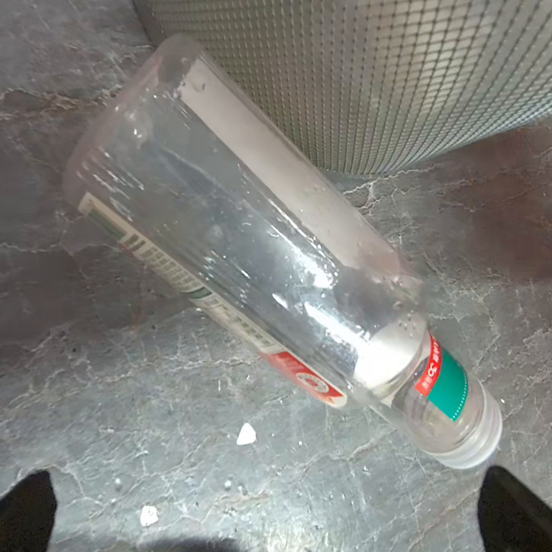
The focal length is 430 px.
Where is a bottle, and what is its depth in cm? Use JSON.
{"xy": [188, 175], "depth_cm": 13.2}
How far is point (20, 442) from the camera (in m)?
0.158
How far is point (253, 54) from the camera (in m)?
0.160
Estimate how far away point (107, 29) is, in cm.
19.0
